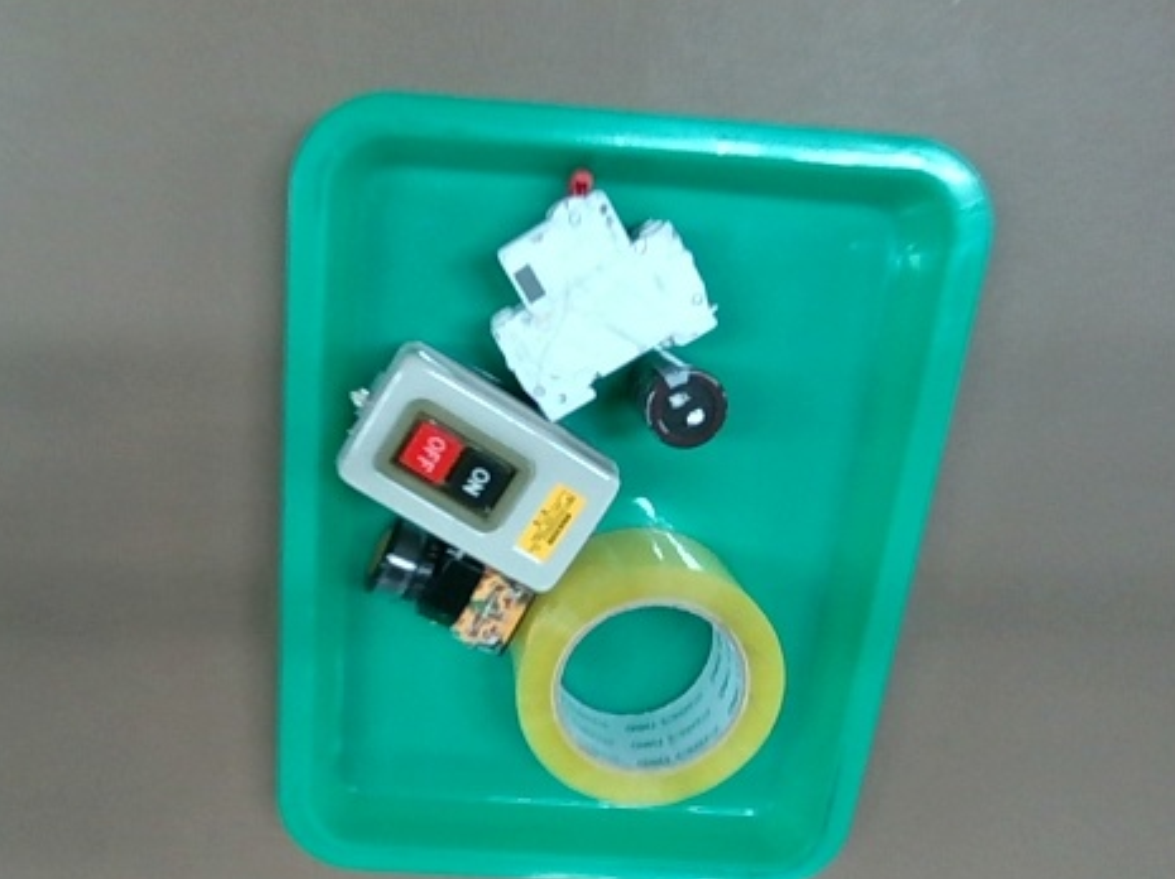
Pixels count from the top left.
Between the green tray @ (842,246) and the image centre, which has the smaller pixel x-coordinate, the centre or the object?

the centre

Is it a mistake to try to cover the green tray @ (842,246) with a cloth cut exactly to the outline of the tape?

yes

